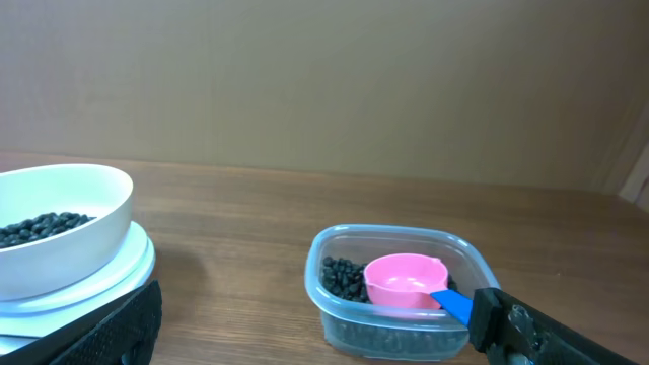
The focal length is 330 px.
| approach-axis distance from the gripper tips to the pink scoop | 0.187m |
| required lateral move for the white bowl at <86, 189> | left |
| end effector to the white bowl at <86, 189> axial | 0.262m |
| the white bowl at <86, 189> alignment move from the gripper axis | 0.270m to the left, then 0.091m down |
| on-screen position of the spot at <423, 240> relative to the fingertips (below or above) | above |
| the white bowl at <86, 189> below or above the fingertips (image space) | above |
